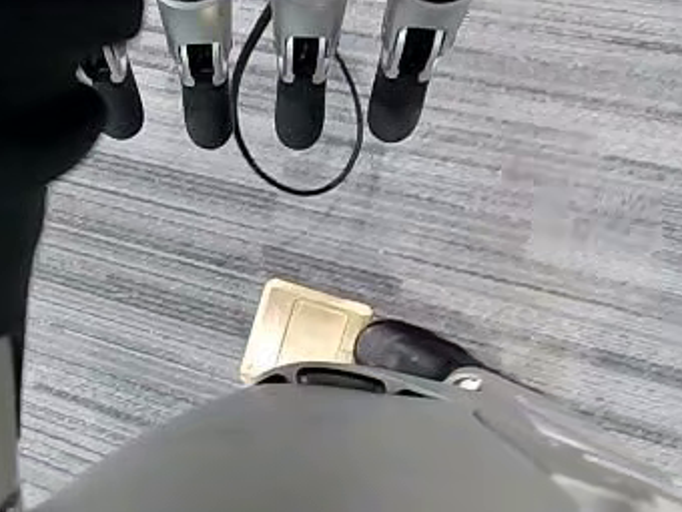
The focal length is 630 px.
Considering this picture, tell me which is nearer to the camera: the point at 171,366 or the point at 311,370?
the point at 311,370

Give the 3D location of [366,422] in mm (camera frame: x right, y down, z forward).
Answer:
(5, 33, 126)

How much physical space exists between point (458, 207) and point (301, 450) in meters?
0.514

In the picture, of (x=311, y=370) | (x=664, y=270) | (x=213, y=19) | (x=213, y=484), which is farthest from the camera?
(x=664, y=270)

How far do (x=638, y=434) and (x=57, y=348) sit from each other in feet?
1.822

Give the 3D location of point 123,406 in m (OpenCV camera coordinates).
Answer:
(-0.220, 0.152, 0.606)

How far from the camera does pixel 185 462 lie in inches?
3.71

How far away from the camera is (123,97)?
5.87 inches

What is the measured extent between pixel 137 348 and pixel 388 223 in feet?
0.906

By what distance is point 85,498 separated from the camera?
80 millimetres

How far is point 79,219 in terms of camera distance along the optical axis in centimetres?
63.4

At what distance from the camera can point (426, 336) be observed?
1.884 ft

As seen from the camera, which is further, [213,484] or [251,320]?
[251,320]

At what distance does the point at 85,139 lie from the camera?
61 millimetres

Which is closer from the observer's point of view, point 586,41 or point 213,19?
point 213,19

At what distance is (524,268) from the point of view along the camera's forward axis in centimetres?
59.4

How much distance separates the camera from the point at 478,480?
114 mm

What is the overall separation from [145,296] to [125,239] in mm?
62

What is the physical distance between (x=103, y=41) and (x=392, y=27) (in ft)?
0.310

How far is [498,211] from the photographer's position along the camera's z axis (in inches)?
23.63

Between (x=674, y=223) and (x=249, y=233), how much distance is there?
0.370m

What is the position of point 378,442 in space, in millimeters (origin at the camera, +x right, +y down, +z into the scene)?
(7, 35, 119)

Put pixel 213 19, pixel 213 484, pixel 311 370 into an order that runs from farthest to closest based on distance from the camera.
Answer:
pixel 311 370 > pixel 213 19 > pixel 213 484
